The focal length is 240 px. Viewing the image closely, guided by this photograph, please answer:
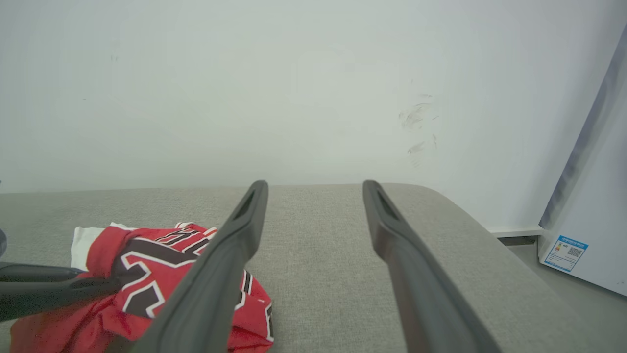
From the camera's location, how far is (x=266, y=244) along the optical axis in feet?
1.032

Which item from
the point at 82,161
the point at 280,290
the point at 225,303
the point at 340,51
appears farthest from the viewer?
the point at 82,161

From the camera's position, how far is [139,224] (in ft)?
1.148

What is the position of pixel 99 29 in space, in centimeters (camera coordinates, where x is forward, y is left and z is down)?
(50.8, 47.9, -32.7)

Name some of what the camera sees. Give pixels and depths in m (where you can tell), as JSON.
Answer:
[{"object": "garment", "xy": [147, 264], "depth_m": 0.185}, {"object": "pale wall", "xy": [294, 98], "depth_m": 0.595}, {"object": "white cabinet", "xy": [588, 220]}]

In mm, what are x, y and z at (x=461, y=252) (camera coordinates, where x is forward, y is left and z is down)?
(324, -203, 106)

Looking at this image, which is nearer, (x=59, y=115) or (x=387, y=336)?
(x=387, y=336)

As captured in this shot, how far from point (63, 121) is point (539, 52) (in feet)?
4.045

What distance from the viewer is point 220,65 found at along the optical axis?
55.5cm

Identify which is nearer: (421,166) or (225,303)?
(225,303)

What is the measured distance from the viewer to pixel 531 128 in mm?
670

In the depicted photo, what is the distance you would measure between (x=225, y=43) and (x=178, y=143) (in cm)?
27.6

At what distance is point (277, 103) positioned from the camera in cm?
59.7

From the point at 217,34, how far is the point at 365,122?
409 mm

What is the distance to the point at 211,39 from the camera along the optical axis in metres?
0.533

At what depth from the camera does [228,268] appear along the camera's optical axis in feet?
0.235

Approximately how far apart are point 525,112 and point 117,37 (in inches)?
41.57

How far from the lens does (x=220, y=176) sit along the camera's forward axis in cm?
66.0
